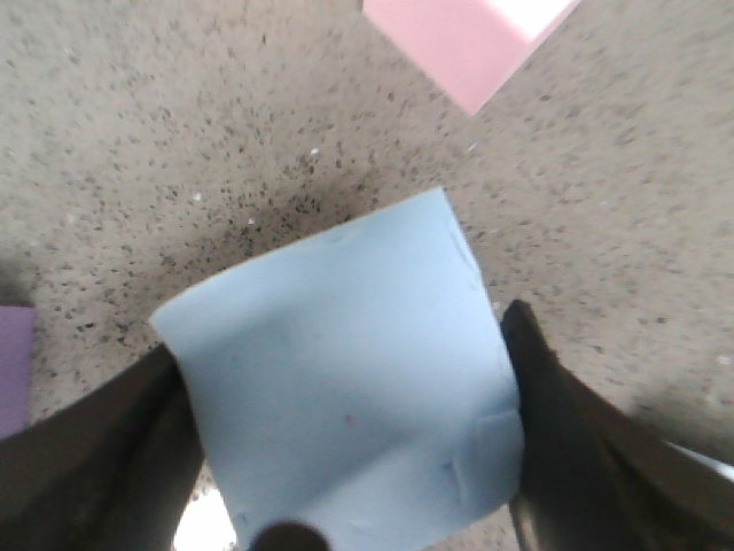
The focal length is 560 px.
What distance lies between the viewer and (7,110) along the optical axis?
209 millimetres

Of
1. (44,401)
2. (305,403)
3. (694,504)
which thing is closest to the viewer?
(694,504)

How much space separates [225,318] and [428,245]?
0.04 meters

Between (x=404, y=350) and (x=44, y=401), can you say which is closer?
(x=404, y=350)

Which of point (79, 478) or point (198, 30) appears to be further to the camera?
point (198, 30)

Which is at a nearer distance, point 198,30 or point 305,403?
point 305,403

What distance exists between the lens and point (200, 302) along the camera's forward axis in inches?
3.78

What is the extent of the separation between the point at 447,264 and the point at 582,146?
0.15m

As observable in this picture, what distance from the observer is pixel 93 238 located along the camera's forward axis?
0.21 m

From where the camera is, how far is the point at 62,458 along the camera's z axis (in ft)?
0.23

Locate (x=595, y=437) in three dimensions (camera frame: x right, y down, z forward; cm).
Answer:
(3.2, 2.7, 8.0)

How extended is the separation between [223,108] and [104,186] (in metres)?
0.05

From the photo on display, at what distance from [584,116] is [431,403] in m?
0.17

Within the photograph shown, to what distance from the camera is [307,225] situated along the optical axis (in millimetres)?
214

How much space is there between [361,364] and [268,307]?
1.8cm

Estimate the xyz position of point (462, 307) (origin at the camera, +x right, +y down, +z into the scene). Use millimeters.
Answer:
(17, 10, 99)

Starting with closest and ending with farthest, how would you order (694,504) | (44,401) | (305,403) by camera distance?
(694,504)
(305,403)
(44,401)

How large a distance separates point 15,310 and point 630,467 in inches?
7.65

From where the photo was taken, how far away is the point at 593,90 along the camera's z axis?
0.739 feet

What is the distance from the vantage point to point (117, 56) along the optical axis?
214 mm

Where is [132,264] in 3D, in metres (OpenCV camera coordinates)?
(-0.087, 0.005, 0.208)

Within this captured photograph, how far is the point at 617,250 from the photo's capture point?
0.723ft

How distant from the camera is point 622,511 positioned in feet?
0.24
